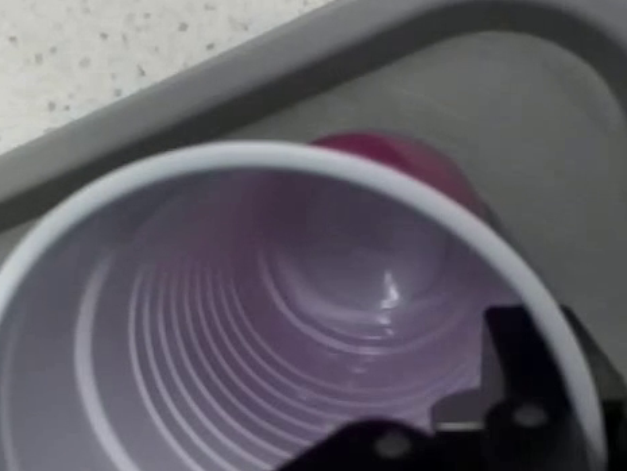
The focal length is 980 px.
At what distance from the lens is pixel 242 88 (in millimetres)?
246

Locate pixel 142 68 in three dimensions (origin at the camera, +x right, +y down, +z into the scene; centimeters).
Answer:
(-4.6, -4.5, 27.0)

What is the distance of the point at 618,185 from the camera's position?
0.827 feet

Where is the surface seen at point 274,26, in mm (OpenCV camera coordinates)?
(-10, -54, 259)

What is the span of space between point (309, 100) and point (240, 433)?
3.76 inches

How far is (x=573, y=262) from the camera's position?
0.26 m

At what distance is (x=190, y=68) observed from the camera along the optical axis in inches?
9.79

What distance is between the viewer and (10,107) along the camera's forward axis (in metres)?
0.28

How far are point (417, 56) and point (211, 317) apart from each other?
0.294 ft

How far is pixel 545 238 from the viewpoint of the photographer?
10.25 inches

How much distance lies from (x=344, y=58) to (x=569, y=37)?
0.06m

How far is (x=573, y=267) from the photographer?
26.2 cm

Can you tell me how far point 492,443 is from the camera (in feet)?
0.38

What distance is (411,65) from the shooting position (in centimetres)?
25.2

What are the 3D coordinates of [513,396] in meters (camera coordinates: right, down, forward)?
(0.026, 0.021, 0.128)
